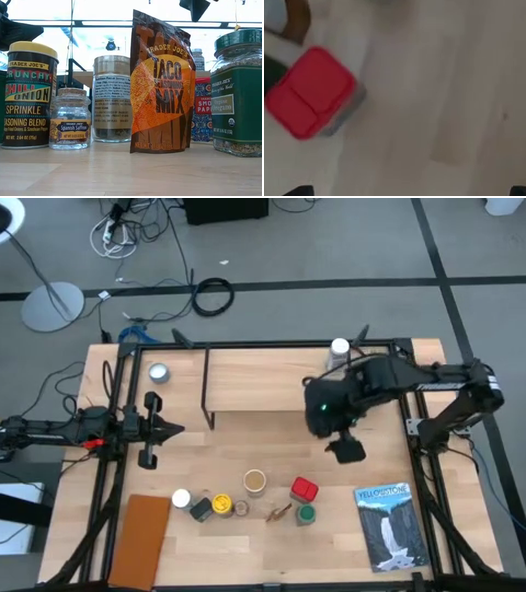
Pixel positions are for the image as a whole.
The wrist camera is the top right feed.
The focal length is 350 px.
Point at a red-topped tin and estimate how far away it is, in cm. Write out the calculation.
Pixel: (309, 91)
Edge pixels: (283, 126), (340, 64)
Apparent size = sqrt((340 - 283)^2 + (126 - 64)^2) = 84 px
Physical size ≈ 6.3 cm
Distance = focal length * physical size / apparent size = 350 * 6.3 / 84 = 26.2 cm
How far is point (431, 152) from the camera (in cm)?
33.6
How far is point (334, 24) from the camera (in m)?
0.339
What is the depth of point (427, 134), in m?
0.336
